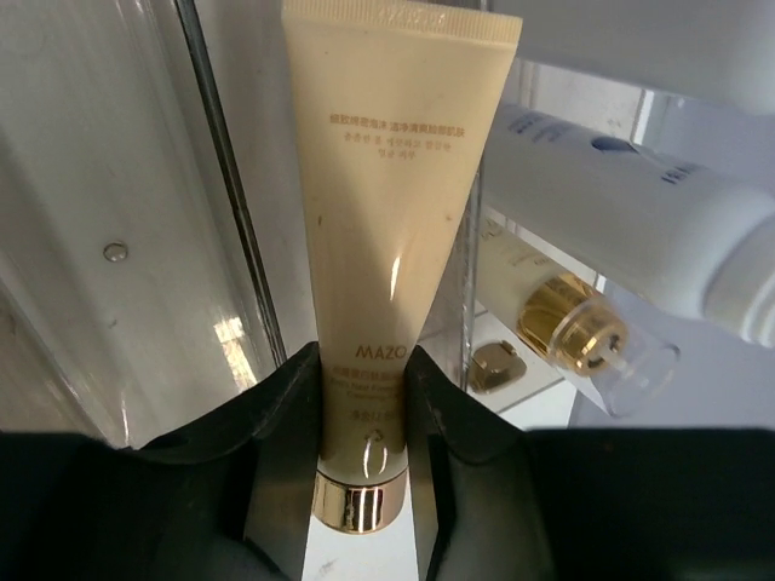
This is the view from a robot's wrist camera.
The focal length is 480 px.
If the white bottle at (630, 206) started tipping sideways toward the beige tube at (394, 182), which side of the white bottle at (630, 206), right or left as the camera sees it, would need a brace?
left

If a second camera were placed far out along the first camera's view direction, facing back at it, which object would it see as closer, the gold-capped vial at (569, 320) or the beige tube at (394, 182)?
the gold-capped vial

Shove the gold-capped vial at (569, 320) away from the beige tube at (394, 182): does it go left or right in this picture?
right

